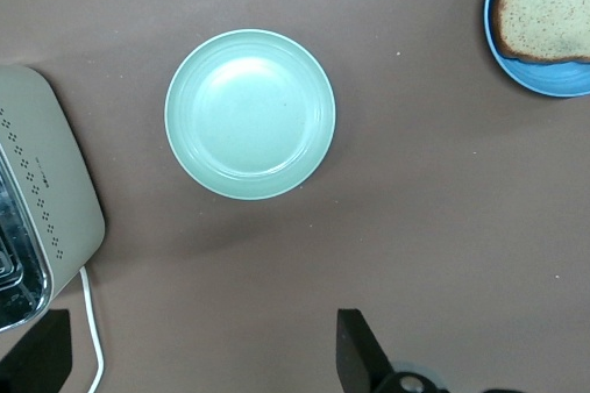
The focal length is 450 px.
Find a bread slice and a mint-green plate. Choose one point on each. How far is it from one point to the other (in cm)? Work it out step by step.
Bread slice: at (547, 8), depth ≈ 49.2 cm
Mint-green plate: at (249, 99), depth ≈ 54.0 cm
Difference in the image plane ≈ 34.0 cm
Depth difference = 54.0 - 49.2 = 4.8 cm
Distance = sqrt(difference in the image plane^2 + depth difference^2) = sqrt(34.0^2 + 4.8^2) = 34.3 cm
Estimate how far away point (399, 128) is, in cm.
54.6
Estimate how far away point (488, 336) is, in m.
0.586
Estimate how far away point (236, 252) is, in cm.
57.9
